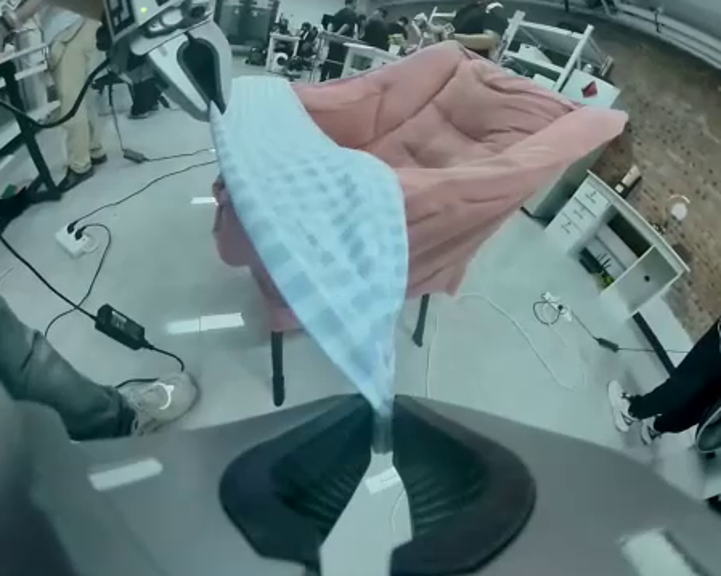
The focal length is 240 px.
So how far is the spot at (304, 98) from the spot at (527, 185), in inches? Round it.
=> approximately 22 inches
Verify: the spot at (222, 267) has smaller depth from the camera than the spot at (257, 397). Yes or no?
=> no
dist the spot at (530, 260) to the spot at (222, 267), in inches? Round it.
=> approximately 70 inches
How far from the camera would you say the spot at (582, 422) is, in inches? Round it.
=> approximately 29 inches
Camera-to-spot at (527, 185) range, in inches? Round it.
=> approximately 12 inches
The spot at (530, 260) nearer to the lens than the spot at (304, 98)? Yes or no?
=> no
